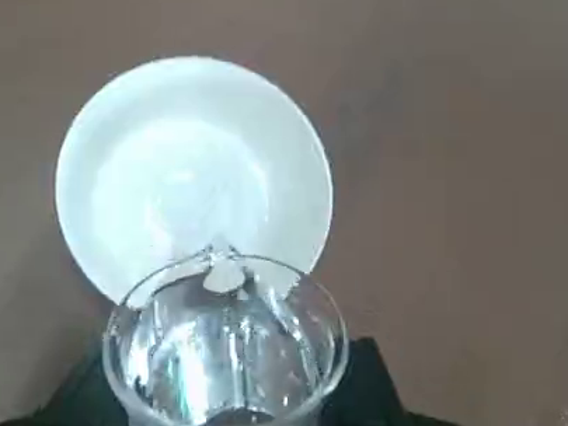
Pixel (478, 353) and pixel (11, 405) differ in depth, and the closer of them is pixel (11, 405).
Pixel (66, 145) and the bowl near (191, 175) differ in depth, and the closer of them is pixel (66, 145).
The estimated distance from the bowl near (191, 175) to pixel (11, 405) is 13 centimetres.
